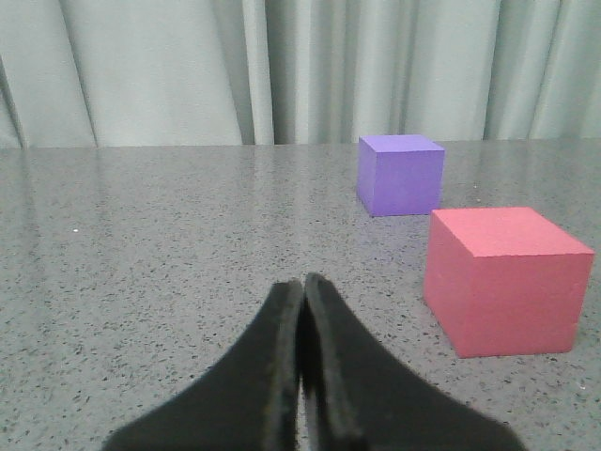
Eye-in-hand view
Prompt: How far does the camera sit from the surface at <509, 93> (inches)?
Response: The camera is 26.3 in from the surface at <509, 93>.

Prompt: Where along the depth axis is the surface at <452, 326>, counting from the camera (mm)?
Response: It's roughly 247 mm from the lens.

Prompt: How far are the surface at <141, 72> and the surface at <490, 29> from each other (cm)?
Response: Around 46.6 cm, point to point.

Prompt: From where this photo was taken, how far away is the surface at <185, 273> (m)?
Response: Depth: 0.317 m.

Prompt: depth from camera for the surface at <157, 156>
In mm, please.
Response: Looks like 594 mm.

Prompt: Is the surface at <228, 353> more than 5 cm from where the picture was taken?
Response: yes

